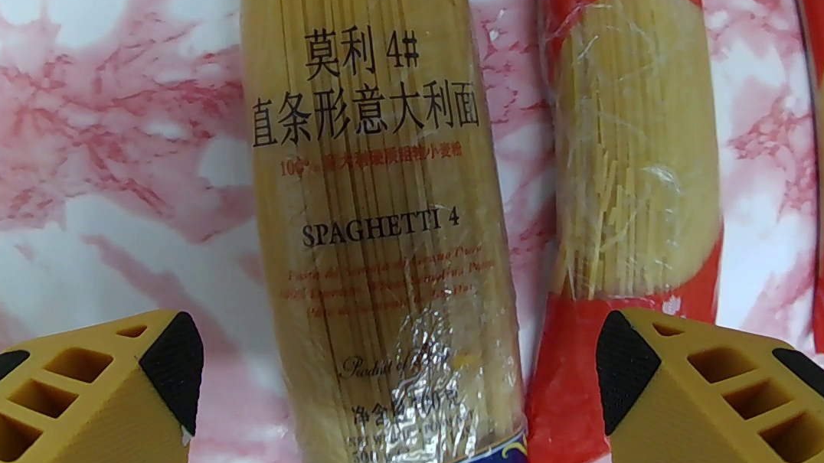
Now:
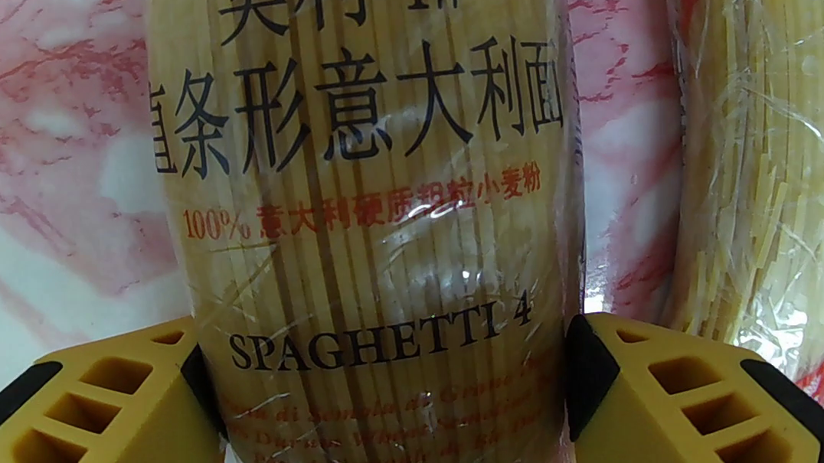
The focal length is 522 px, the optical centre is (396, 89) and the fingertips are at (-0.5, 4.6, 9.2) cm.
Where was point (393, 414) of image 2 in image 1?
[387, 270]
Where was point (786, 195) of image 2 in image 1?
[617, 167]
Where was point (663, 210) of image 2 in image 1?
[546, 191]
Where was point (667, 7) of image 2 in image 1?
[541, 67]
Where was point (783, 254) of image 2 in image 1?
[620, 203]
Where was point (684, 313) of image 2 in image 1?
[562, 247]
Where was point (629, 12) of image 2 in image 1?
[518, 72]
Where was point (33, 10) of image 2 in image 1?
[150, 57]
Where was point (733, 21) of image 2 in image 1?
[577, 71]
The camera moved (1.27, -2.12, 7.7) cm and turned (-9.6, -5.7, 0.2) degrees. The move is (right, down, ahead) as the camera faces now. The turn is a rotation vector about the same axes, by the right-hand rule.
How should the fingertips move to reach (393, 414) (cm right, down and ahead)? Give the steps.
In image 1: (387, 270)
Lens distortion: too large to triangulate
Depth ≈ 6.5 cm
Right of the camera ≈ 0.0 cm
Down from the camera ≈ 4.8 cm
From the fingertips = (right, down, depth) - fingertips = (0.0, 4.8, 6.5) - (-0.5, 4.6, 9.2) = (0.5, 0.2, -2.7) cm
Between the fingers? maybe
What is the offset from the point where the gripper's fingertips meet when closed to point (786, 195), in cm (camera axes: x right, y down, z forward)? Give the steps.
In image 1: (617, 167)
Lens distortion: too large to triangulate
Depth ≈ 7.7 cm
Right of the camera ≈ 7.6 cm
Down from the camera ≈ 2.1 cm
From the fingertips = (right, down, depth) - fingertips = (7.6, 2.1, 7.7) - (-0.5, 4.6, 9.2) = (8.1, -2.5, -1.5) cm
Between the fingers? no
